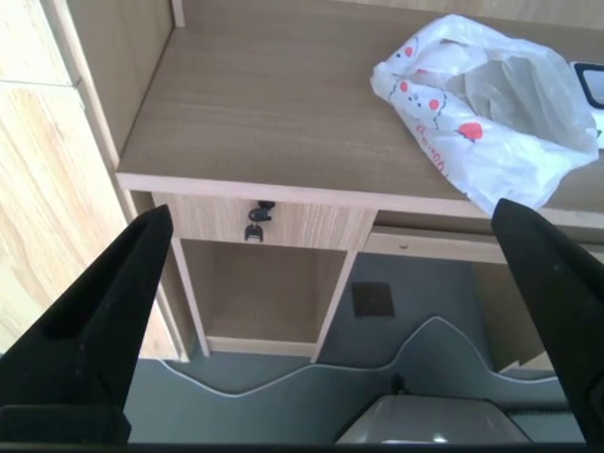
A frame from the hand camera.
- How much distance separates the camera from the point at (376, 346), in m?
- The point at (376, 346) sits about 1.105 m away.
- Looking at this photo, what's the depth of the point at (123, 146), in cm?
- Looks like 49.7 cm.
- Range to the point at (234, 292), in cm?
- The point at (234, 292) sits about 101.6 cm away.
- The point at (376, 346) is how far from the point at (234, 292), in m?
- That's roughly 0.406 m.
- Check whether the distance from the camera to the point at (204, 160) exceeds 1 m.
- no
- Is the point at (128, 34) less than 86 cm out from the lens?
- yes
